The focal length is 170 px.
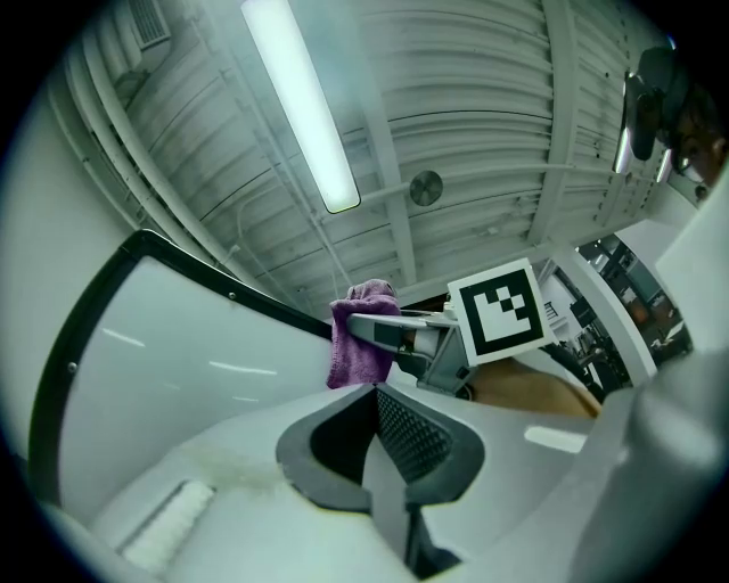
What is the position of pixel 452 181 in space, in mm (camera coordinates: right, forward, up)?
(643, 1149, 911)

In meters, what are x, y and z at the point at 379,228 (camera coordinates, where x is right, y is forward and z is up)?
(0.070, 1.384, 0.569)

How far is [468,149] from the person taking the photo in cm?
94.6

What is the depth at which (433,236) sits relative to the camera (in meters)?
1.529

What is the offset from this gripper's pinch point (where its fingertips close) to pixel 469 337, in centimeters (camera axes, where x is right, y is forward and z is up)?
(6.5, 0.6, 2.3)

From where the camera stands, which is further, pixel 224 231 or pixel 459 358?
pixel 224 231

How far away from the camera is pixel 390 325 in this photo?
0.163 meters

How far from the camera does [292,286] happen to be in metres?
1.707

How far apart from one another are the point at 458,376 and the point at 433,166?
4.688 feet

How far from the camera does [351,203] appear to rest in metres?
0.848

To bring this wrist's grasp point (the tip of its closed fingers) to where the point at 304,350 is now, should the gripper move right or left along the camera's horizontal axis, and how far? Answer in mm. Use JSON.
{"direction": "left", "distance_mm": 76}

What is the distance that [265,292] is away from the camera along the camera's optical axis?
1.263 metres

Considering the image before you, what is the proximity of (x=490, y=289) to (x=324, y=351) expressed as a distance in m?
0.171

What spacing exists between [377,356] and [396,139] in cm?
130.4

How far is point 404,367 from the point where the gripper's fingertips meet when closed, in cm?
10.2

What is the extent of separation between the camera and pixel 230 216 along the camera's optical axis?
41.20 inches

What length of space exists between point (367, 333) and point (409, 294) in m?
1.592

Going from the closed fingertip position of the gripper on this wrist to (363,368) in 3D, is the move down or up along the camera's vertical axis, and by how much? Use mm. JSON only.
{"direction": "down", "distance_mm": 23}

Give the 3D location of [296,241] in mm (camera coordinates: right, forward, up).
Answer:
(-629, 1354, 459)

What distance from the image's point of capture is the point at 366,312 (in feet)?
0.636

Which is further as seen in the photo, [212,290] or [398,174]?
[398,174]

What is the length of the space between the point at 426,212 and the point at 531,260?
4.927 ft

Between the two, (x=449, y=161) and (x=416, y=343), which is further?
(x=449, y=161)

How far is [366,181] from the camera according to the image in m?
1.079

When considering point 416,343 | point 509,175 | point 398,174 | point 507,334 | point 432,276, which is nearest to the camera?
point 507,334

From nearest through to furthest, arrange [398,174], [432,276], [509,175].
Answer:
[398,174] → [509,175] → [432,276]

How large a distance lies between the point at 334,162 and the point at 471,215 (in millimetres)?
1326
